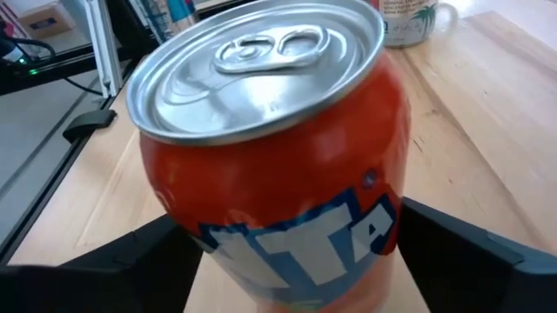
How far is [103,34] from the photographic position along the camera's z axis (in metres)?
0.363

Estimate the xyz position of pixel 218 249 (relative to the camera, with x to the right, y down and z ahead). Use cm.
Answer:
(-1.3, 2.1, 6.5)

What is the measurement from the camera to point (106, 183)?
0.794ft

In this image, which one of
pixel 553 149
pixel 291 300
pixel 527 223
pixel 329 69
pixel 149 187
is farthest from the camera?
pixel 149 187

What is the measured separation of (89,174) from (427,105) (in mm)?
292

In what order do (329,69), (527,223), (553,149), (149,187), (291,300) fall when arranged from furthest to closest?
(149,187), (553,149), (527,223), (291,300), (329,69)

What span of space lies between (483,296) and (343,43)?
6.6cm

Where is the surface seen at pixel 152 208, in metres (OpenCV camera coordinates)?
(-0.090, 0.037, 0.207)

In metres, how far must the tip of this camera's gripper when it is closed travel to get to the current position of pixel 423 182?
0.095

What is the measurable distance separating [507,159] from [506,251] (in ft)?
0.423

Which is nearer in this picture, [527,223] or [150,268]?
[150,268]

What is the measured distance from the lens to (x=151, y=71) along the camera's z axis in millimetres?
65

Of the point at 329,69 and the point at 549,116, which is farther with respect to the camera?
the point at 549,116

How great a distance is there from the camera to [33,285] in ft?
0.127

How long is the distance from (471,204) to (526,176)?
3.5cm

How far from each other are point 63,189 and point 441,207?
11.74 inches

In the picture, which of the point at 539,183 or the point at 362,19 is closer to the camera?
the point at 362,19

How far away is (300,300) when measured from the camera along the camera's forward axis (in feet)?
0.277

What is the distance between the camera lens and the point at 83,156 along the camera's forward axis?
0.281 m

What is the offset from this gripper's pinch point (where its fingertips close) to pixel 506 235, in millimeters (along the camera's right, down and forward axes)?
(100, 19, 26)

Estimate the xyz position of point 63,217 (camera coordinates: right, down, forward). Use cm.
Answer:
(-17.1, 4.8, 22.6)

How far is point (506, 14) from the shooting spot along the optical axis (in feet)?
0.857

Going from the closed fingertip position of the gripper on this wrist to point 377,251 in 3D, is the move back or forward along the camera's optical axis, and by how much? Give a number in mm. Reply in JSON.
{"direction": "back", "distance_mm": 28}

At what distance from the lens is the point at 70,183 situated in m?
0.256

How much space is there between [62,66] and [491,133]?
562mm

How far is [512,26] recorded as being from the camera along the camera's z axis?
9.66 inches

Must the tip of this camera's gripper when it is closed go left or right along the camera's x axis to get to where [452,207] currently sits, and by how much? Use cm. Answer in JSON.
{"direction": "right", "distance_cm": 8.4}
